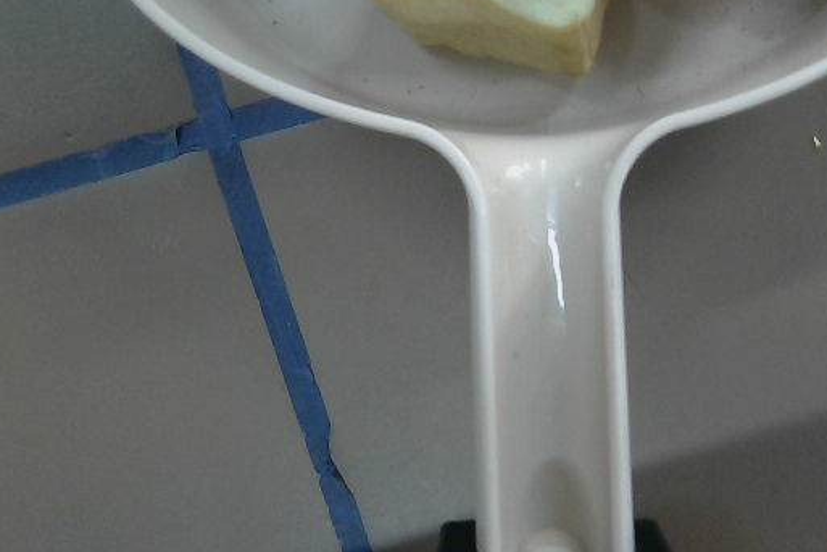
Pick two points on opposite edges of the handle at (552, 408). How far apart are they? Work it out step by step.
Physical span ≈ 3.0 cm
Opposite edges: (478, 410), (626, 408)
Span in the image = √((626 - 478)² + (410 - 408)²) = 148 px
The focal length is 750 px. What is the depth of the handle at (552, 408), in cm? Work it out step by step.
Distance from the camera = focal length × physical span / span in the image = 750 × 3.0 / 148 = 15.2 cm
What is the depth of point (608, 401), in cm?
15.1
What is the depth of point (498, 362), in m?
0.156
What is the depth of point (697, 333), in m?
0.238
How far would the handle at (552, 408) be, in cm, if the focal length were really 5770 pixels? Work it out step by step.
Distance from the camera = focal length × physical span / span in the image = 5770 × 3.0 / 148 = 117.0 cm
